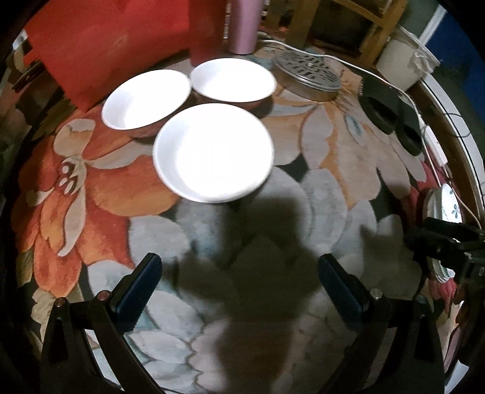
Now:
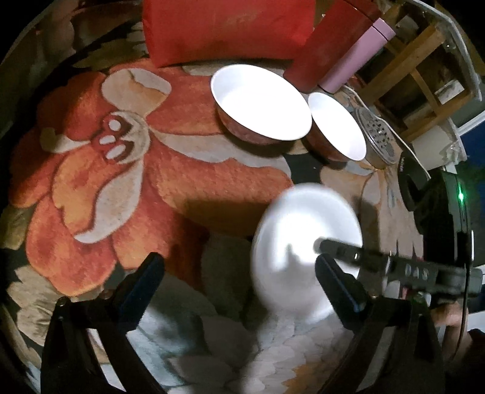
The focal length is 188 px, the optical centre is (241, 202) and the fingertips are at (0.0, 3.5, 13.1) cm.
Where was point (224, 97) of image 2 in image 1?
[125, 113]
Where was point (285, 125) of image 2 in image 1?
[168, 104]
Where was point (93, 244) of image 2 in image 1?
[67, 254]
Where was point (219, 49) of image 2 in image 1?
[119, 74]
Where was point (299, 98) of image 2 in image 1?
[178, 78]
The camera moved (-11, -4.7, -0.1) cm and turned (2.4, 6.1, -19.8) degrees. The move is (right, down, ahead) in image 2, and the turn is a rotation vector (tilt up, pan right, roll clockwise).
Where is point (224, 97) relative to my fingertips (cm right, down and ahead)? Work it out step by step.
Same point in image 1: (125, 113)
Lens distortion: too large to triangulate
Estimated depth ≈ 18.7 cm
Right of the camera ≈ -1.9 cm
Down from the camera ≈ -11.8 cm
From the fingertips = (right, down, depth) - fingertips = (-1.9, -11.8, 18.7) - (0.0, 3.5, 13.1) = (-1.9, -15.3, 5.6) cm
Would closing now pinch that exact spot? no
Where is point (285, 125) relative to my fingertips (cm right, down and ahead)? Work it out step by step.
Same point in image 1: (168, 104)
Lens distortion: too large to triangulate
Estimated depth ≈ 19.5 cm
Right of the camera ≈ 4.9 cm
Down from the camera ≈ -8.7 cm
From the fingertips = (right, down, depth) - fingertips = (4.9, -8.7, 19.5) - (0.0, 3.5, 13.1) = (4.9, -12.2, 6.4) cm
Would closing now pinch that exact spot? no
